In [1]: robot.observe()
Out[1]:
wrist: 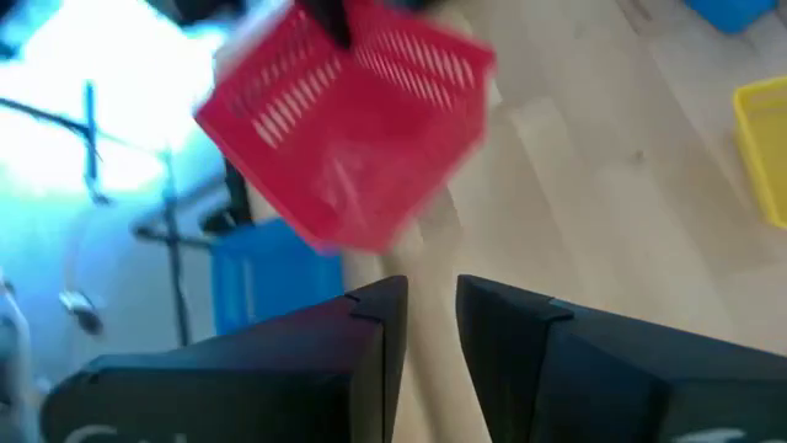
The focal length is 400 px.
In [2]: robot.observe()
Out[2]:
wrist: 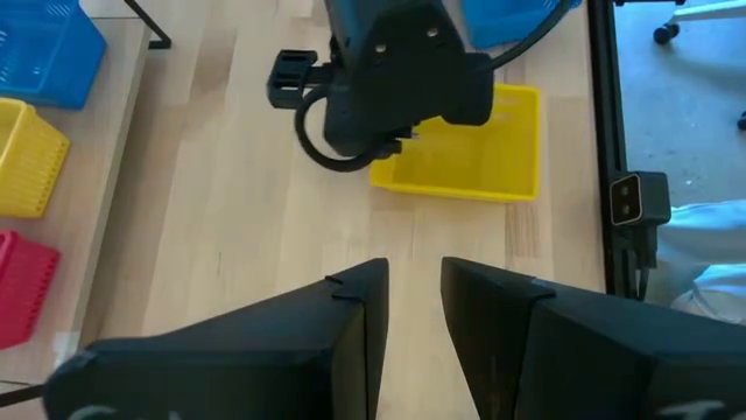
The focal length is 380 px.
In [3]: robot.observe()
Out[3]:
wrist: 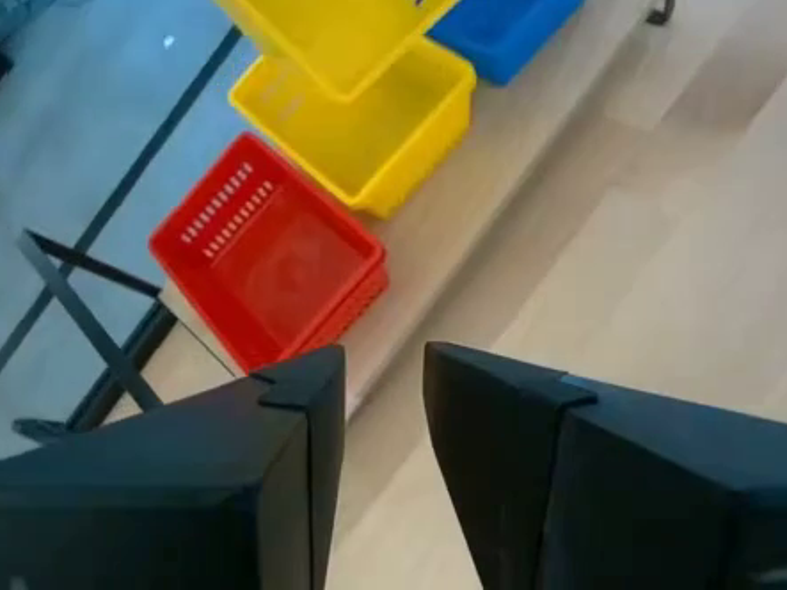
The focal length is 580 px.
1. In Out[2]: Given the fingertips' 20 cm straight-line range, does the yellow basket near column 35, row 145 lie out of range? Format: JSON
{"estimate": true}
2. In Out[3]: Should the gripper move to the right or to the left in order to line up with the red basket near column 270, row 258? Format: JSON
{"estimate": "left"}
